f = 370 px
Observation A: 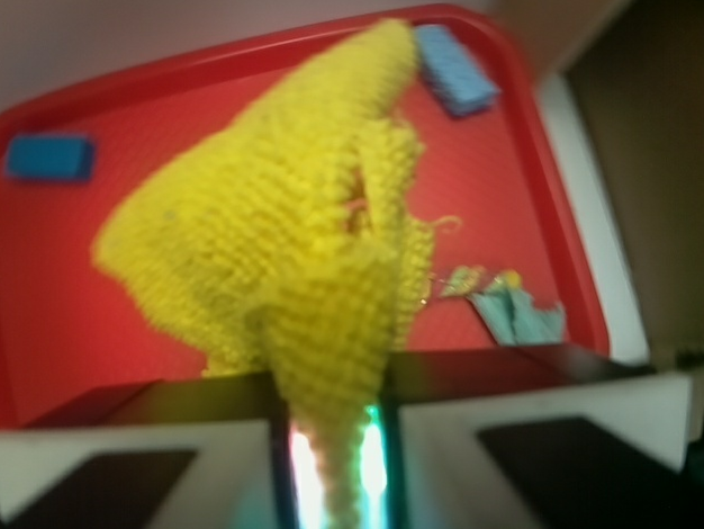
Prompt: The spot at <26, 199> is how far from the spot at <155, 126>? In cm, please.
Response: 12 cm

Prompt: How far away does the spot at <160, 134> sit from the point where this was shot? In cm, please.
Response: 26 cm

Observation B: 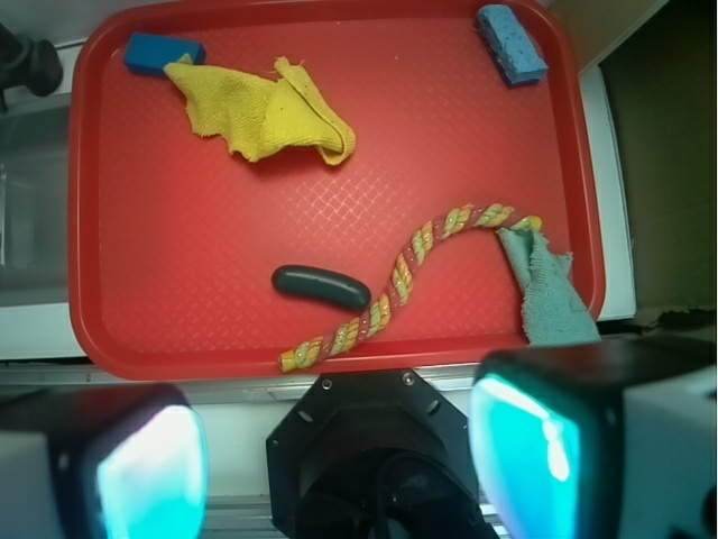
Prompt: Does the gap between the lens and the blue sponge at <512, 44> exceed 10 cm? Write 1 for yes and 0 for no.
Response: 1

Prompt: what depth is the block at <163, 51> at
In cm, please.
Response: 31 cm

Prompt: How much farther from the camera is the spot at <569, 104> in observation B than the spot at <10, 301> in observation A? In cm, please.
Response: 6 cm

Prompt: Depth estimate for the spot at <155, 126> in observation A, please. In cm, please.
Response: 27 cm

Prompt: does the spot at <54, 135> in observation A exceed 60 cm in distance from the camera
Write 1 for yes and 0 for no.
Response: 0

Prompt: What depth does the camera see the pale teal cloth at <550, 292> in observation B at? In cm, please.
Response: 29 cm

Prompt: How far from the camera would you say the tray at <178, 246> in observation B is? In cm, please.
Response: 31 cm

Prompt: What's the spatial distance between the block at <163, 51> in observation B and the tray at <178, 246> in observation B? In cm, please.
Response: 17 cm

